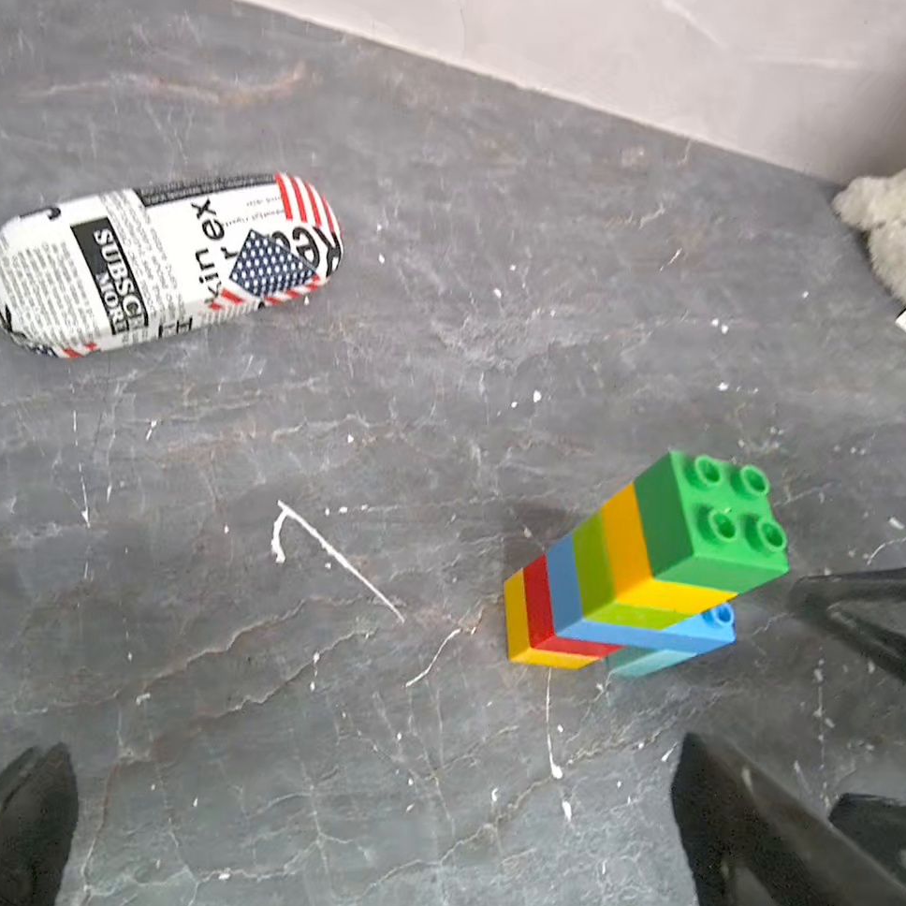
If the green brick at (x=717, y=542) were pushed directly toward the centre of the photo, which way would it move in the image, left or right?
Left.
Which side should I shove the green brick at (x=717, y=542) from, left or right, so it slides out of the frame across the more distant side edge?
Right.
